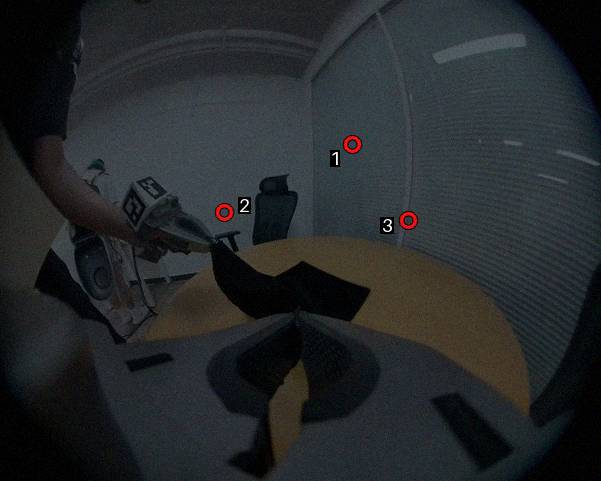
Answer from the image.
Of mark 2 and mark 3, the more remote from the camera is mark 2.
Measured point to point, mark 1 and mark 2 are 141 cm apart.
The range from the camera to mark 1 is 88 cm.
